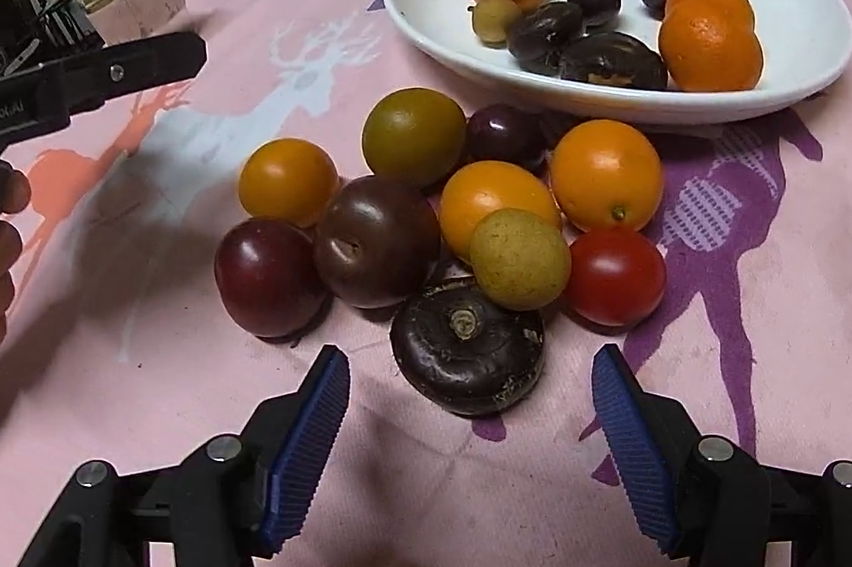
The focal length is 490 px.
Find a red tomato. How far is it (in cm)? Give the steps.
Position in the image: (615, 286)
Opposite edges: (610, 327), (623, 228)
Apparent span = √((623 − 610)² + (327 − 228)²) = 100 px
Physical span ≈ 2.8 cm
Depth = focal length × physical span / apparent span = 490 × 2.8 / 100 = 13.7 cm
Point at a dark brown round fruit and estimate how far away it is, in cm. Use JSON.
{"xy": [270, 286], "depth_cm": 13.7}
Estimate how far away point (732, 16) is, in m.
0.157
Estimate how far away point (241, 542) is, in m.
0.058
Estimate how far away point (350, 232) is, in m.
0.136
